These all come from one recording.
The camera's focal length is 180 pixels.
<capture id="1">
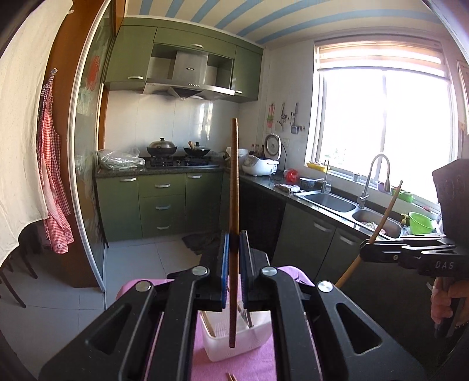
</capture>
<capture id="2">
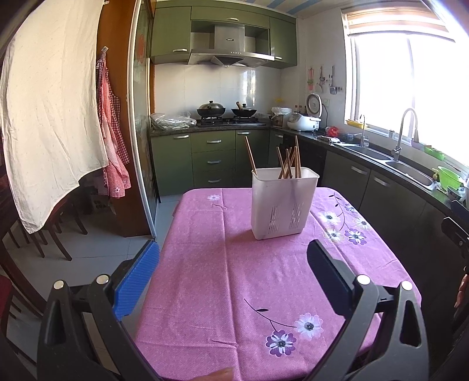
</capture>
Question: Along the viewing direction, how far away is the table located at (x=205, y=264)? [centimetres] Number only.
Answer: 35

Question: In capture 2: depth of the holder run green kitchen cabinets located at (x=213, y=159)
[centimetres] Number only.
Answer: 187

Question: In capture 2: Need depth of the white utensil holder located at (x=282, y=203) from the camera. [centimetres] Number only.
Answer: 37

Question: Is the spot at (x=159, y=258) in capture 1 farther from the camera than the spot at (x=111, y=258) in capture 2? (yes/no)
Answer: Yes

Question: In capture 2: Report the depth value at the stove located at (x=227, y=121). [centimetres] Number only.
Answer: 195

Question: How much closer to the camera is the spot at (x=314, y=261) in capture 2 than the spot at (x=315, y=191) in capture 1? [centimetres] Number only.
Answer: 124

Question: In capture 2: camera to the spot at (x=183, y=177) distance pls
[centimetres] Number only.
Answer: 188

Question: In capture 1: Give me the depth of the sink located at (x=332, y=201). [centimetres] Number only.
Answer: 125

